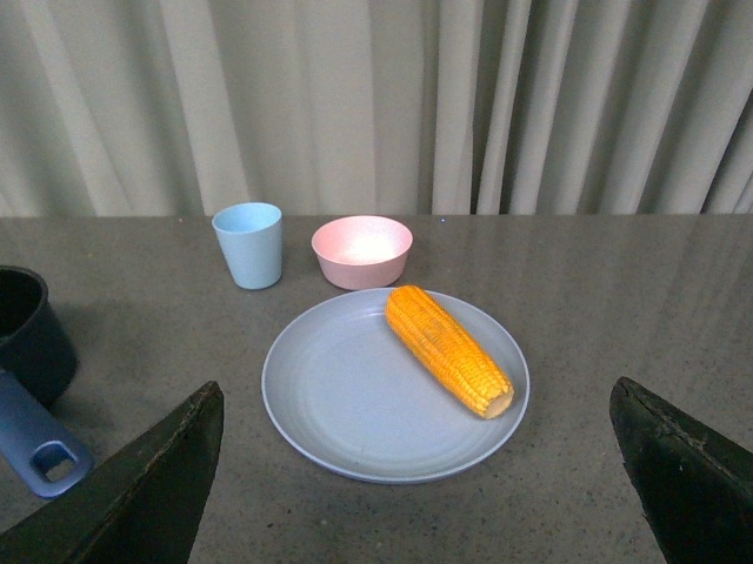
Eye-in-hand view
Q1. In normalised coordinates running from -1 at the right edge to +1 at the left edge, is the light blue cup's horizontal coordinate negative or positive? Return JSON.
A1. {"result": "positive"}

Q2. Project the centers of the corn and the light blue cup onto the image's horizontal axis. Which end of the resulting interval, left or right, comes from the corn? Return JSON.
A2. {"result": "right"}

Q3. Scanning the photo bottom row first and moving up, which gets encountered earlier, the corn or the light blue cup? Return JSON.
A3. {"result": "the corn"}

